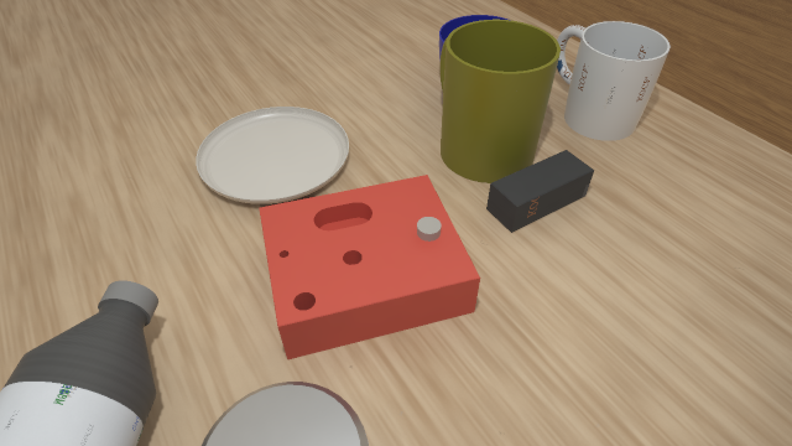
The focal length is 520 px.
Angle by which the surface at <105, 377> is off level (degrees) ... 43
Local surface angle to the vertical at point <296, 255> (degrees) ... 90
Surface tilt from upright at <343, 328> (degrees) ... 0
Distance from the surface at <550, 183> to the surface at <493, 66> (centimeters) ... 12.5
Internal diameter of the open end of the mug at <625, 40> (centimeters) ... 6.8
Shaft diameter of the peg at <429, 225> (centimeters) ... 1.6
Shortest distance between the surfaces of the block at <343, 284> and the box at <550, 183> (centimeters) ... 4.6
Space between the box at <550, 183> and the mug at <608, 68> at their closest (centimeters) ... 6.5
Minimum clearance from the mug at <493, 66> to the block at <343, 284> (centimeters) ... 5.1
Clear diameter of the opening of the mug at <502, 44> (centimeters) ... 8.0
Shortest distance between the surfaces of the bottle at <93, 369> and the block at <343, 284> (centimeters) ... 6.8
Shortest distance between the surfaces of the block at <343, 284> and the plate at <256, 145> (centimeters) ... 3.2
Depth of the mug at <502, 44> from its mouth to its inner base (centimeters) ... 9.6
